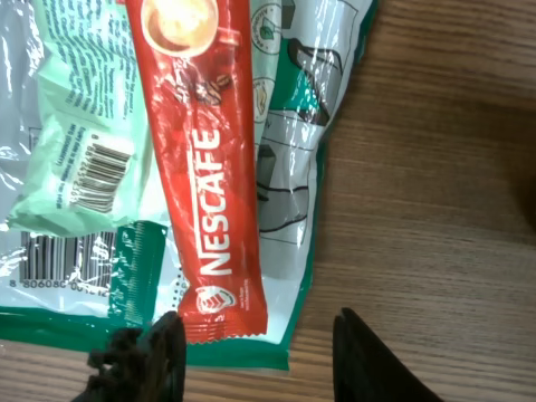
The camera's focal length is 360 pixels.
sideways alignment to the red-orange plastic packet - left by 17 mm
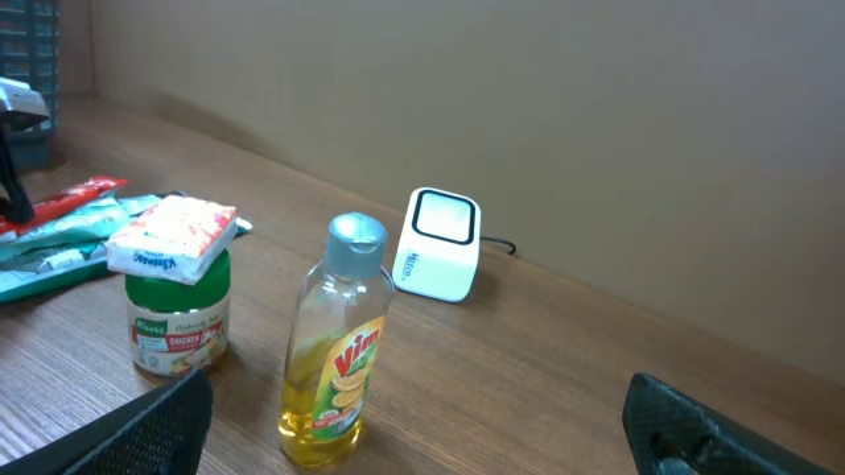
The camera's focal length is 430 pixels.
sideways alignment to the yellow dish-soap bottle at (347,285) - left by 38 mm
